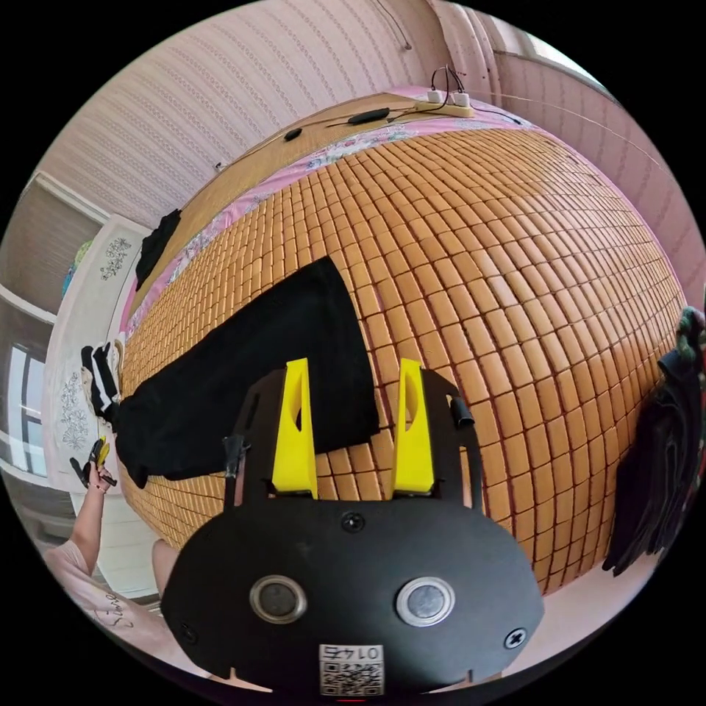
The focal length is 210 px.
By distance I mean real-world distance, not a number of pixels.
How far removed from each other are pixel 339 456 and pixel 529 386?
0.196 m

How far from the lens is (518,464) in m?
0.138

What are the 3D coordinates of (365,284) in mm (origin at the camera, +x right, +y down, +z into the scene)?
(12, -92, 235)

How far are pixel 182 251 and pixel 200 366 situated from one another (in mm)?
636

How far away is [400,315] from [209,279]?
0.436m

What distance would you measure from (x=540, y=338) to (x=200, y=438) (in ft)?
1.558

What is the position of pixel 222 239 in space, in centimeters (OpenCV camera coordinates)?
(-34.6, -31.8, 41.9)

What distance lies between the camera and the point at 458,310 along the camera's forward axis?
189 millimetres

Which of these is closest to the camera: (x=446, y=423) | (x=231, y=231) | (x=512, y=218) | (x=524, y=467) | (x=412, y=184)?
(x=446, y=423)

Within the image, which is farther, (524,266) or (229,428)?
(229,428)

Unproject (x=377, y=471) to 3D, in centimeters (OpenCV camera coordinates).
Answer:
(2.2, 10.5, 18.2)

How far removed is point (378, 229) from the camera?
24.9 centimetres

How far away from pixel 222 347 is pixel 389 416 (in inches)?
10.87

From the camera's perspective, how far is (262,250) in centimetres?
32.8

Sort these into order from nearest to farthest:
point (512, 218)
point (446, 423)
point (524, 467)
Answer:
point (446, 423) → point (524, 467) → point (512, 218)

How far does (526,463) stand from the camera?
5.29 inches

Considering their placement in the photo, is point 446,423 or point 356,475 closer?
point 446,423

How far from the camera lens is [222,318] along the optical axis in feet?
1.063

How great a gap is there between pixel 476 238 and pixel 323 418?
0.273 meters

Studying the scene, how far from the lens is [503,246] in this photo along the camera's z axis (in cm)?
18.4

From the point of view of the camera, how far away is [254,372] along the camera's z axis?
25.4 cm

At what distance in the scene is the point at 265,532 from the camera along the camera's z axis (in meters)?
0.040

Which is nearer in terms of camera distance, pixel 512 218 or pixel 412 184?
pixel 512 218
